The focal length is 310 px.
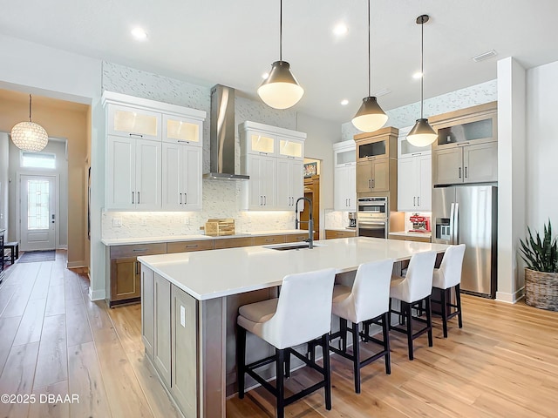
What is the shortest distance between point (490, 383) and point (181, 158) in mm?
4370

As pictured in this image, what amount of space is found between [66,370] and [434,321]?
363cm

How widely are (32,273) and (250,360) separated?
5996 mm

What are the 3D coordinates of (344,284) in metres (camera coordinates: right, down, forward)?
(0.62, 0.71, 2.89)

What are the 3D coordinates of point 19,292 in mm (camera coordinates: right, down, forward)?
(-3859, 1239, 4543)

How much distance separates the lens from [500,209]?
4.27 metres

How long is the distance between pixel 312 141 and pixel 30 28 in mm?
4885

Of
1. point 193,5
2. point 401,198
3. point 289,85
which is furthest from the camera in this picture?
point 401,198

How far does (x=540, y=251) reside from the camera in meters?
4.03

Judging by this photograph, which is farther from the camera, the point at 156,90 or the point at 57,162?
the point at 57,162

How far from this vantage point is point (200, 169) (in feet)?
15.8

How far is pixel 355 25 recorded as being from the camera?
3395mm

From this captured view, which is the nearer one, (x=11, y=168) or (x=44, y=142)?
(x=44, y=142)

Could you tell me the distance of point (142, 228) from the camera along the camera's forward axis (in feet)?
15.2

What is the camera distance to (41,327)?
3.22m

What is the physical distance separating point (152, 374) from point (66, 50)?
164 inches

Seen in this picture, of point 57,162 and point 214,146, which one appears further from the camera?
point 57,162

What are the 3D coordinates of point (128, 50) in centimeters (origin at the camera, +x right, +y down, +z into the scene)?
(-195, -205, 396)

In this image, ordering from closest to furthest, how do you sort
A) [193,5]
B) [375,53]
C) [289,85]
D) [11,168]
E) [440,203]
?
[289,85]
[193,5]
[375,53]
[440,203]
[11,168]

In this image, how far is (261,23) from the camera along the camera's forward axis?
11.1 ft

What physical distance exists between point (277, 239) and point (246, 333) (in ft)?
11.3

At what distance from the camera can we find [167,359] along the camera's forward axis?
206 cm

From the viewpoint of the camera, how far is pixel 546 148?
4371 millimetres
